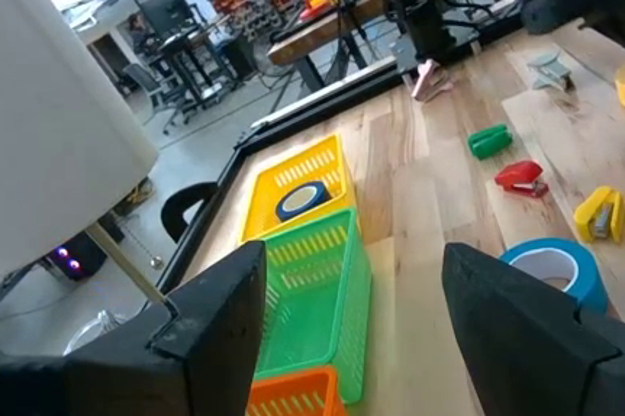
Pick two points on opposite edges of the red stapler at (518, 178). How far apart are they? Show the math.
Real span ≈ 3.5 cm
Endpoints: (495, 178), (540, 178)
Apparent span = 540 - 495 = 45 px
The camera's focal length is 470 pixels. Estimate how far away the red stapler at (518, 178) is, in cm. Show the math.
Distance = focal length * real span / apparent span = 470 * 3.5 / 45 = 36.6 cm
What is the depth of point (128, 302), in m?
2.537
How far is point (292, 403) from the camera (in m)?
0.268
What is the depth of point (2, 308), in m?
3.667
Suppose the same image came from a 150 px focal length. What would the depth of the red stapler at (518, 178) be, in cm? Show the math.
Distance = focal length * real span / apparent span = 150 * 3.5 / 45 = 11.7 cm
